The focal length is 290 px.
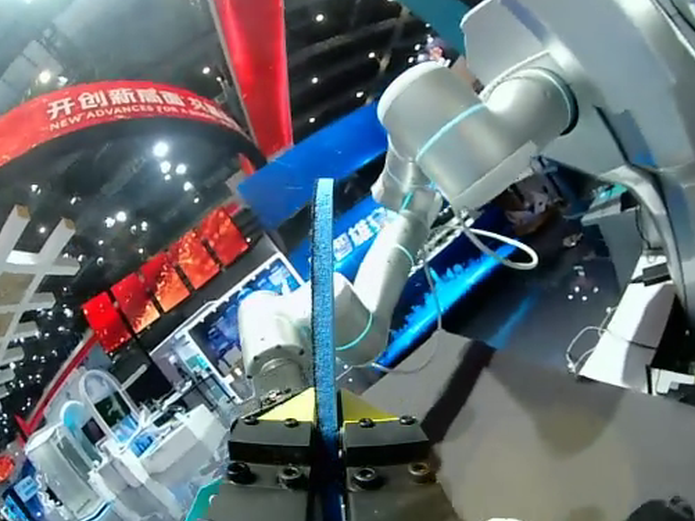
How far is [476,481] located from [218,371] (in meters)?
5.71

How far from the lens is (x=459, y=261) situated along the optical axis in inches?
99.63

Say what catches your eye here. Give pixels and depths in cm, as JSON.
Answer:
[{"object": "insole", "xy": [325, 277], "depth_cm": 9.9}]

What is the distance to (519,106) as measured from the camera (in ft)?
0.94

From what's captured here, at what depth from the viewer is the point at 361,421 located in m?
0.08

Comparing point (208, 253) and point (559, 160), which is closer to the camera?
point (559, 160)

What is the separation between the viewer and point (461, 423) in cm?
50.6

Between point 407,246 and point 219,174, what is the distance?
17.779ft

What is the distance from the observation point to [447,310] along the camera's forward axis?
2.35 m

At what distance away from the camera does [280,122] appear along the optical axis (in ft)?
14.55

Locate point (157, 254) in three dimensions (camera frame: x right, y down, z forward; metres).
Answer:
(-3.864, -0.185, 5.103)

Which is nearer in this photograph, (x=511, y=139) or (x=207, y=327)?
(x=511, y=139)

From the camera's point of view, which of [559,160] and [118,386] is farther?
[118,386]

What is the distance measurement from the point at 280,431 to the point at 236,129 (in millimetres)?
4924

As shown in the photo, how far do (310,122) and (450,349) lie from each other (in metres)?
5.50

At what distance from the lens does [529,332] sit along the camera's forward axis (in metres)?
1.71

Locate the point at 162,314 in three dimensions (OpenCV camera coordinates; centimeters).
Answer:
(-370.7, 102.1, 499.9)

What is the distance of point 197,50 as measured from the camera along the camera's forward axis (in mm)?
2787
